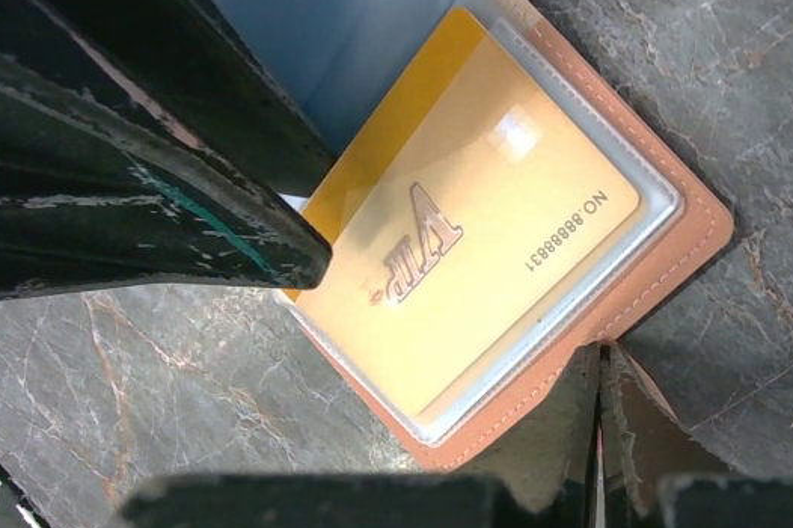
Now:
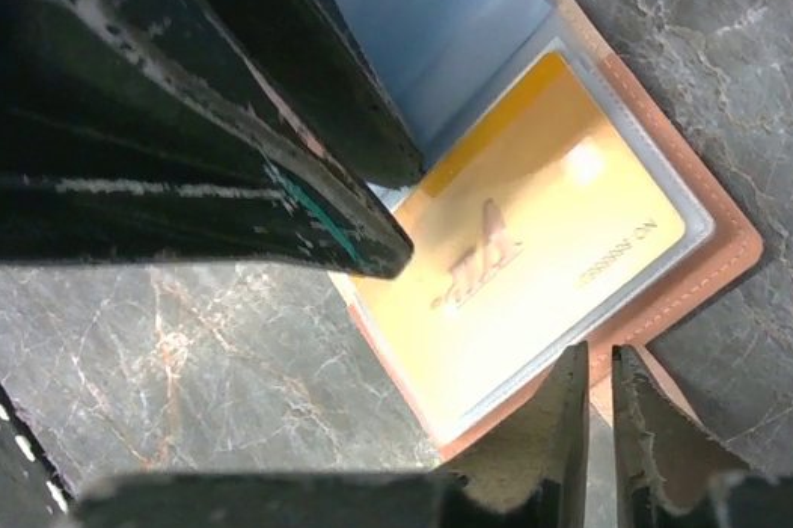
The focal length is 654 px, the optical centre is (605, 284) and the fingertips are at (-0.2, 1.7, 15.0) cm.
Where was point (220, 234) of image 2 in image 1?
[98, 255]
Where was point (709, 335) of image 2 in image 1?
[661, 317]
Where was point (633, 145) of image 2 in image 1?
[569, 110]
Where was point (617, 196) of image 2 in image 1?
[558, 168]
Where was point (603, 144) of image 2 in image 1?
[534, 111]
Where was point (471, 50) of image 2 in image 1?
[381, 30]
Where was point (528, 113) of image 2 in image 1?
[442, 84]
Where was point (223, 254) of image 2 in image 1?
[105, 279]
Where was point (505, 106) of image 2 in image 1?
[413, 78]
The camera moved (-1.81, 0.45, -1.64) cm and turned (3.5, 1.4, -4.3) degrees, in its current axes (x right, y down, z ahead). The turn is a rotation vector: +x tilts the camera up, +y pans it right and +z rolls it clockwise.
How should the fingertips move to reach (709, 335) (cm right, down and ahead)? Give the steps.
Match in image 1: (661, 317)
Lens distortion: small
With the camera's turn undone = (661, 317) rotated by (-3.5, -1.4, 4.3) degrees = (641, 361)
Disparity in x = 641 - 709 = -68 px
Pixels from centre = 641 - 605 = 36 px
Depth = (focal length · move right - pixels from centre · move ahead) / disparity = (654 · (-1.81) - 36 · (-1.64)) / (-68) = (-1183.74 - (-59.04)) / (-68) = -1124.7 / (-68) = 16.5 cm
Right of the camera = (x - centre x) · depth / focal length = (709 - 605) · 16.5 / 654 = 2.6 cm
Down from the camera = (y - centre y) · depth / focal length = (335 - 284) · 16.5 / 654 = 1.3 cm
From the fingertips = (right, down, depth) - fingertips = (2.6, 1.3, 16.5) - (-0.2, 1.7, 15.0) = (2.8, -0.4, 1.5) cm
Between the fingers? maybe
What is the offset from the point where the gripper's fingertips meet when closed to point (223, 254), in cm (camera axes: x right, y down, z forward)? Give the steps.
Match in image 1: (105, 279)
Lens distortion: small
With the camera's turn undone = (105, 279) rotated by (-3.5, -1.4, 4.3) degrees = (80, 280)
Disparity in x = 80 - 223 = -143 px
Pixels from centre = 80 - 605 = -525 px
Depth = (focal length · move right - pixels from centre · move ahead) / disparity = (654 · (-1.81) - (-525) · (-1.64)) / (-143) = (-1183.74 - 861) / (-143) = -2044.74 / (-143) = 14.3 cm
Right of the camera = (x - centre x) · depth / focal length = (223 - 605) · 14.3 / 654 = -8.4 cm
Down from the camera = (y - centre y) · depth / focal length = (254 - 284) · 14.3 / 654 = -0.7 cm
From the fingertips = (right, down, depth) - fingertips = (-8.4, -0.7, 14.3) - (-0.2, 1.7, 15.0) = (-8.2, -2.4, -0.7) cm
Between the fingers? no
